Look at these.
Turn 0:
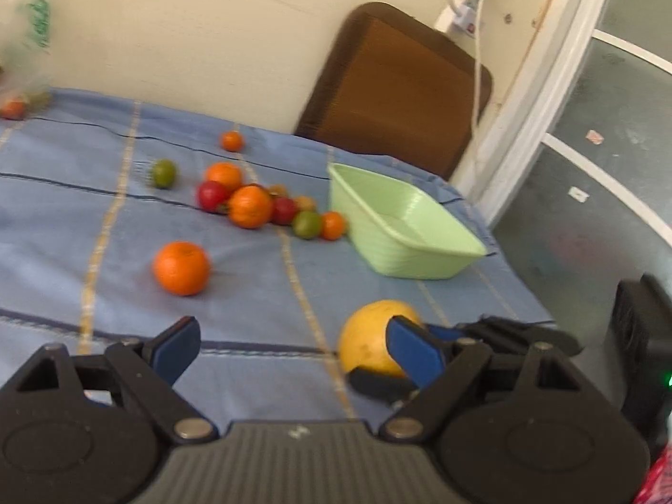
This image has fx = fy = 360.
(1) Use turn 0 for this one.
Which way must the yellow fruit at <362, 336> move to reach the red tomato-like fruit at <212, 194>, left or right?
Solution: left
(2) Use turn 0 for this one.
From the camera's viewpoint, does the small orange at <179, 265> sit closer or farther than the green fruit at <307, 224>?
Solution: closer
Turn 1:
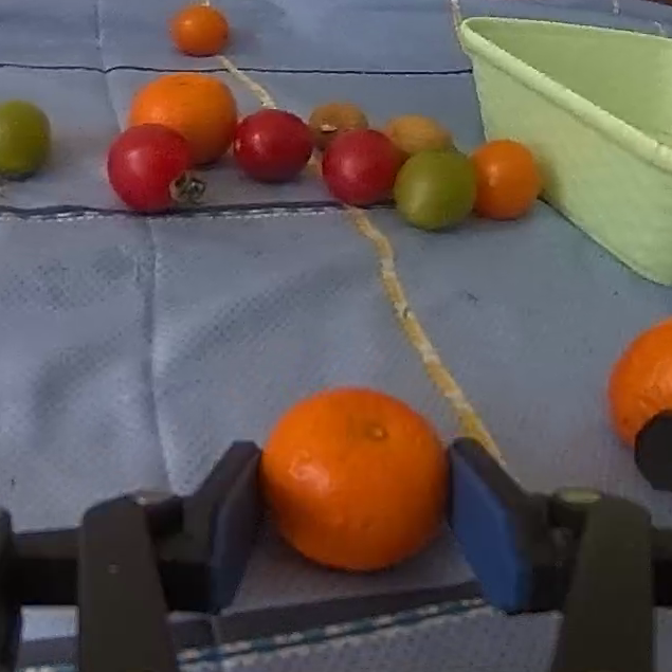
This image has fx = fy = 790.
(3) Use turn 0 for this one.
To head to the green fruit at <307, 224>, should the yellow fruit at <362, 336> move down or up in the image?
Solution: up
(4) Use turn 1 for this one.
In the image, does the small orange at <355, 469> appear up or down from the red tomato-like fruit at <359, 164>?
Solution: down
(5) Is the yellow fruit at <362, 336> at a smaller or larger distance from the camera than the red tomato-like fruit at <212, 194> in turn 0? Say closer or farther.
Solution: closer
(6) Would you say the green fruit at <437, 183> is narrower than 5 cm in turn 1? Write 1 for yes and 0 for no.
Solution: 1
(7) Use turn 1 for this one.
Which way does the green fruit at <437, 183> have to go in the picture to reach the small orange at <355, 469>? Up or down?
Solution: down
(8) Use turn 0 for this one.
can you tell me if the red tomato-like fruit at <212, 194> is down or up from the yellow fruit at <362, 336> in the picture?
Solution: up
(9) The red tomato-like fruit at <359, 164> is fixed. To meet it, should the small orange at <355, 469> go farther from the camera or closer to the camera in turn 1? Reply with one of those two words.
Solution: farther
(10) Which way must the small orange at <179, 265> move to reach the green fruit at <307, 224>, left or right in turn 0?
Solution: right
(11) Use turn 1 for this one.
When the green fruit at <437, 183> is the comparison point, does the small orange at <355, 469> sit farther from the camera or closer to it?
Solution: closer
